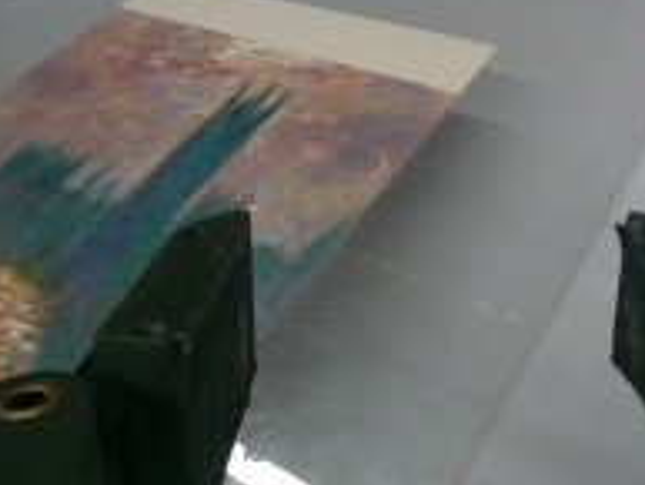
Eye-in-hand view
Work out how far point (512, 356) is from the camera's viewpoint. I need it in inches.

The depth is 6.8 in.

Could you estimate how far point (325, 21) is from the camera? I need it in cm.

Looks like 21.4 cm.

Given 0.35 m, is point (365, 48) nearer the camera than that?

Yes.

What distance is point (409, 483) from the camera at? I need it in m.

0.165 m, roughly.

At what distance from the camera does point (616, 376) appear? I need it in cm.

Close to 16.2 cm.

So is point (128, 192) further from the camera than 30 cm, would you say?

No.

